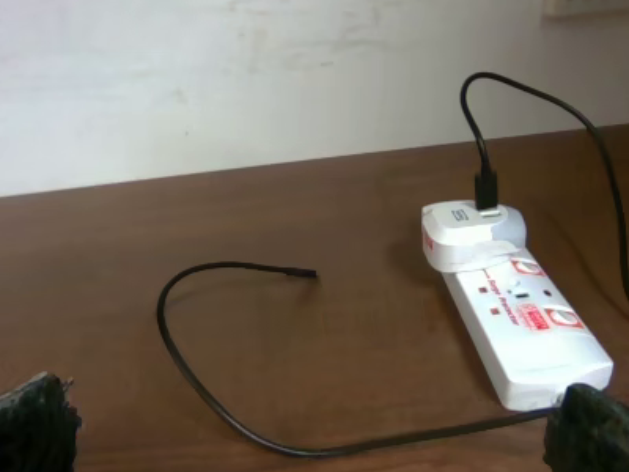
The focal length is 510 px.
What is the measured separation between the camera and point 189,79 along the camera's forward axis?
1.871 ft

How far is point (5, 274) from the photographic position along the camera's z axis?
47.0 centimetres

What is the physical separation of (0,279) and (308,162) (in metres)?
0.344

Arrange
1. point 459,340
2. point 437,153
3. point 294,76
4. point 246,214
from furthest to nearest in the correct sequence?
point 437,153
point 294,76
point 246,214
point 459,340

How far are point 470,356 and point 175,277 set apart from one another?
0.248 meters

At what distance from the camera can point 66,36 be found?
1.763 ft

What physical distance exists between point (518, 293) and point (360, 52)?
0.345 metres

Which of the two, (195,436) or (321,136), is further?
(321,136)

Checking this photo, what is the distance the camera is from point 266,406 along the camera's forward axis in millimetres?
314

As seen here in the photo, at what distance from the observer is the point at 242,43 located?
1.820 ft

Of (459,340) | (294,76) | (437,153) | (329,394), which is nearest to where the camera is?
(329,394)

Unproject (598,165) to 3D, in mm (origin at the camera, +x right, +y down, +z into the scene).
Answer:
(309, -76, 548)

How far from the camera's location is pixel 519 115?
0.624 metres

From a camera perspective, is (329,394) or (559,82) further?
(559,82)

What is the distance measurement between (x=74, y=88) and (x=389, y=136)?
367 millimetres

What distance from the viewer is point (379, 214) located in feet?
1.638

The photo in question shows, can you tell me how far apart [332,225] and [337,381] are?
0.193m

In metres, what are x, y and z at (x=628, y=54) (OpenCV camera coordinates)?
(0.372, -0.216, 0.591)

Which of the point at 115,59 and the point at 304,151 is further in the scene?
the point at 304,151

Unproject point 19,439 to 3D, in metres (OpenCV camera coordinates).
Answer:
(-0.046, 0.032, 0.080)

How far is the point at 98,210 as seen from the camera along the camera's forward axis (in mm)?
567

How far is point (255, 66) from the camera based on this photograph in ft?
1.865

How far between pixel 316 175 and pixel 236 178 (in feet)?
0.314
